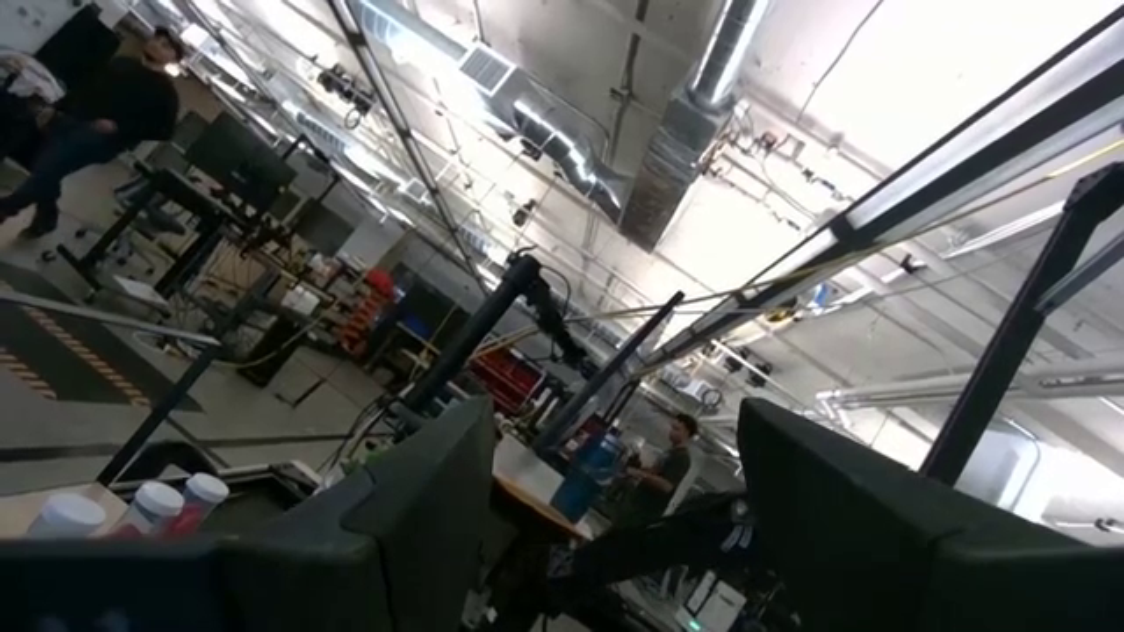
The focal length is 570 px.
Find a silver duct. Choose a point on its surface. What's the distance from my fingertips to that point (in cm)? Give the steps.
Where the fingertips would meet: at (619, 420), depth ≈ 11.0 cm
Silver duct: at (696, 114), depth ≈ 229.4 cm
Forward = object depth - fingertip depth = 229.4 - 11.0 = 218.4 cm
Right of the fingertips ≈ 51.3 cm
Down from the fingertips ≈ -85.2 cm
Straight-line distance = sqrt(forward^2 + right^2 + down^2) = sqrt(218.4^2 + 51.3^2 + (-85.2)^2) = 240.0 cm
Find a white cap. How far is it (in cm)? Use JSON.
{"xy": [158, 497], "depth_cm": 34.7}
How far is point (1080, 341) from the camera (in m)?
2.417
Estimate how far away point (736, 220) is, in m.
3.258
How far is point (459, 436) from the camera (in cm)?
8.5
